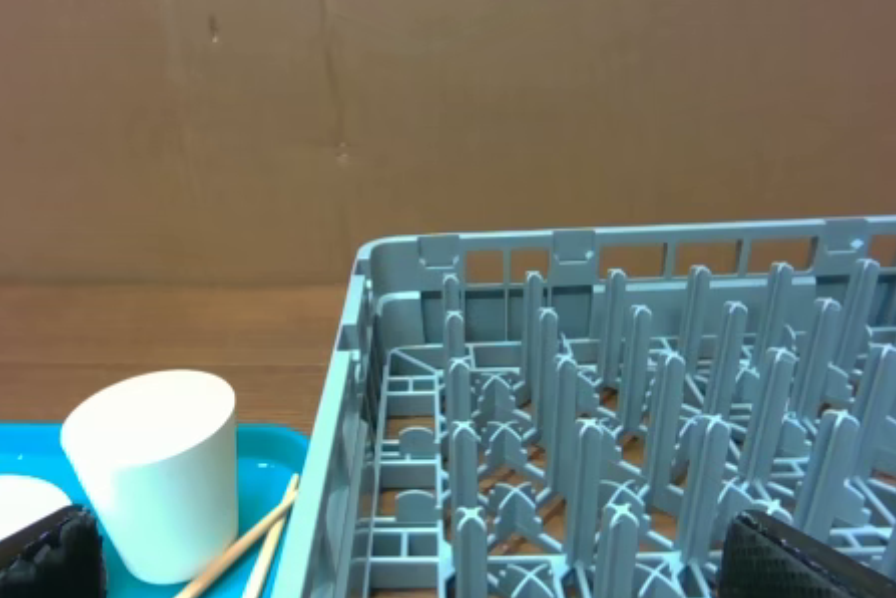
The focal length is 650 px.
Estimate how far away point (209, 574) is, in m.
0.310
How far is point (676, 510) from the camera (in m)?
0.340
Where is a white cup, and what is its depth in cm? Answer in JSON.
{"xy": [149, 434], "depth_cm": 29.1}
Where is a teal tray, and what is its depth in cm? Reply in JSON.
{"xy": [7, 448], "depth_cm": 42.2}
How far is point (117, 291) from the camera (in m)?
0.671
